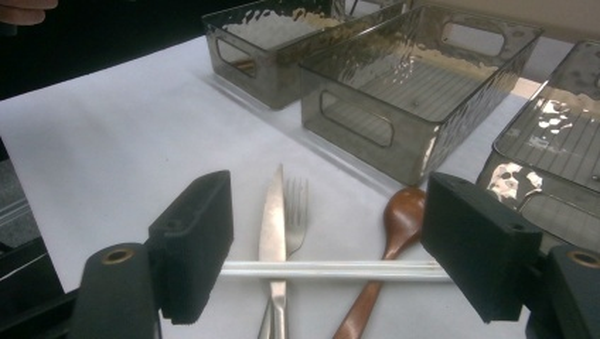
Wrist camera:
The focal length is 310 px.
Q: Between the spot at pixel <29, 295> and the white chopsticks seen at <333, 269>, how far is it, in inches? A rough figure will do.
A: around 11 inches
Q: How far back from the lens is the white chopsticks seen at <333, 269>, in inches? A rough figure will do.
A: around 9 inches
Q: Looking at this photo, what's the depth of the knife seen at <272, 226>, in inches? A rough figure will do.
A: around 10 inches
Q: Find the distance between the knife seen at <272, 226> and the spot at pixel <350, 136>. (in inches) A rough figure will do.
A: around 5 inches
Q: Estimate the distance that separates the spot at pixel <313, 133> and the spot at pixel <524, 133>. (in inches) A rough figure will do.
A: around 9 inches
